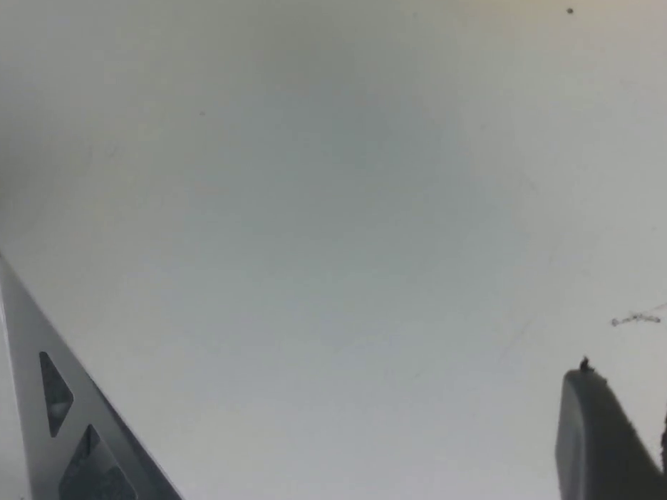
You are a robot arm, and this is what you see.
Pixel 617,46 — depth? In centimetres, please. 24.9 cm
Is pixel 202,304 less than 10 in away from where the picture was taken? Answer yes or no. no
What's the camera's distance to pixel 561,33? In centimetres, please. 26.1 cm
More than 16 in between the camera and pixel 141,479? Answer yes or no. no
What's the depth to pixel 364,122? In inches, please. 11.5 in
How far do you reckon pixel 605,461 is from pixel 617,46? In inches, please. 8.4 in
